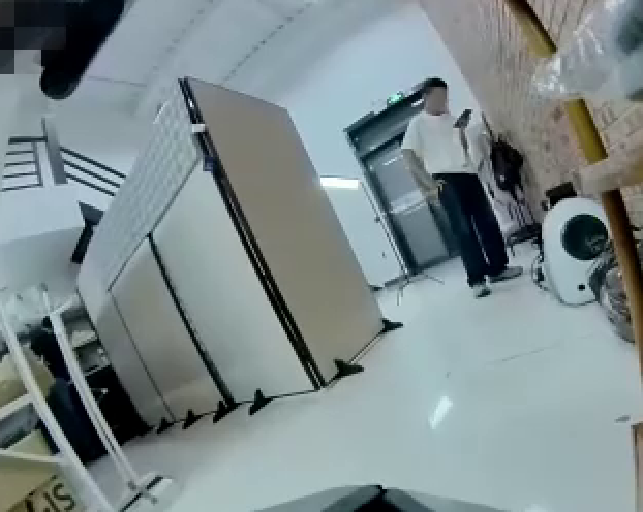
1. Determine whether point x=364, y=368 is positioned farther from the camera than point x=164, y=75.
No
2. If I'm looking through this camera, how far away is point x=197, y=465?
Roughly 1.2 meters
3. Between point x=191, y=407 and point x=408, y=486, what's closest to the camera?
Point x=408, y=486
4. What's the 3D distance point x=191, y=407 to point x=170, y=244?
Roughly 1.3 meters
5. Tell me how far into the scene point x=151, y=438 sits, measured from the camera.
Roughly 2.3 meters
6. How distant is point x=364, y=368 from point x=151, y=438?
Roughly 2.2 meters
